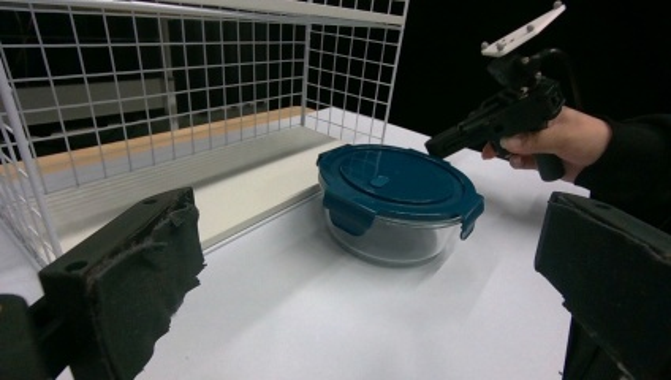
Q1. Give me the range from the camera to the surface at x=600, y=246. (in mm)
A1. approx. 71 millimetres

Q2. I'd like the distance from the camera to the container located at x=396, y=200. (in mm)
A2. approx. 287 millimetres

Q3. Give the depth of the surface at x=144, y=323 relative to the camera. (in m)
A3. approx. 0.068 metres

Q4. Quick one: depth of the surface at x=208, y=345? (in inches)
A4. approx. 8.7 inches

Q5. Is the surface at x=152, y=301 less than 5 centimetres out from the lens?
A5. nope

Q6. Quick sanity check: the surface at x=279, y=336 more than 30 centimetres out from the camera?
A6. nope

